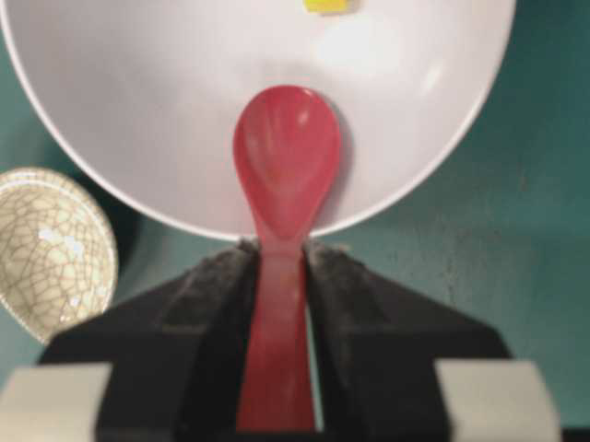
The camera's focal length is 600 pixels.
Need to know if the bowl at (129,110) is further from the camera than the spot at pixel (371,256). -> nope
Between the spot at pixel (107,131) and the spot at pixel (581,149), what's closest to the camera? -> the spot at pixel (107,131)
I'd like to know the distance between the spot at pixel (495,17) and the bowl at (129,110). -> About 12.7 cm, straight-line.
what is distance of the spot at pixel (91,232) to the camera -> 27.2 cm or so.
